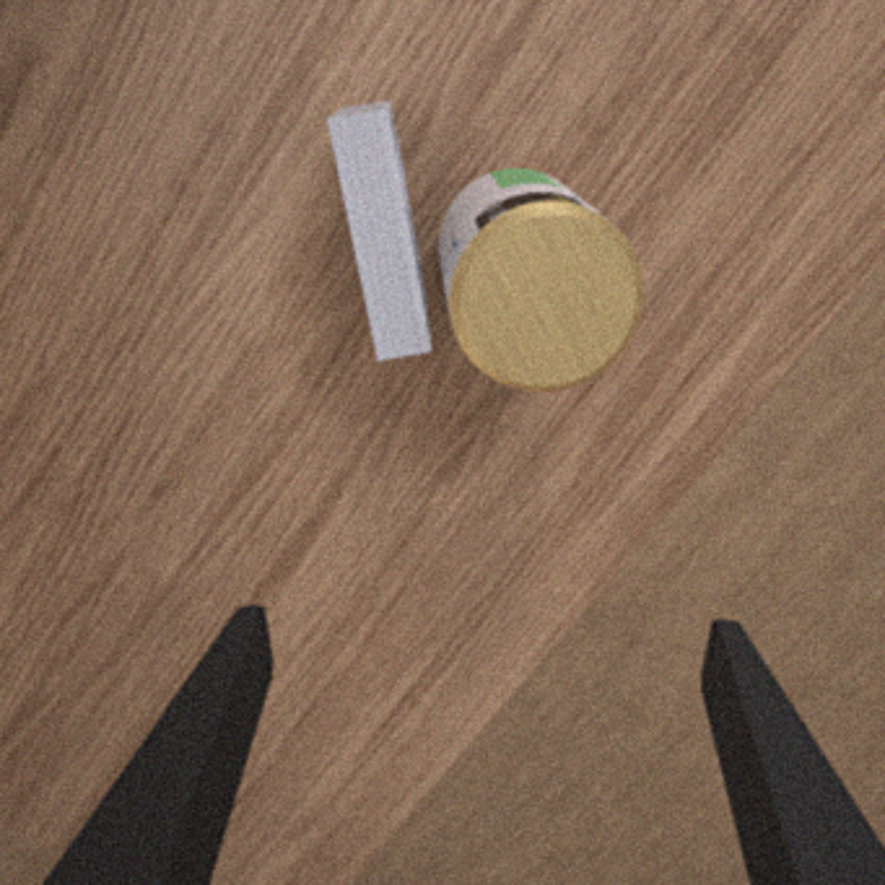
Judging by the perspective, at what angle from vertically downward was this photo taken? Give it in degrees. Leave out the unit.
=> 25
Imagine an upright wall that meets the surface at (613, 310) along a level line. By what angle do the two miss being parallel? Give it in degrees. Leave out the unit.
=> 90
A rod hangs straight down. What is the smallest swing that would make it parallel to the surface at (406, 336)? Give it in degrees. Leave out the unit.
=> 90
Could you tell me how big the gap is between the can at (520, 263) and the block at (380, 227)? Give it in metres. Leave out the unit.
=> 0.010
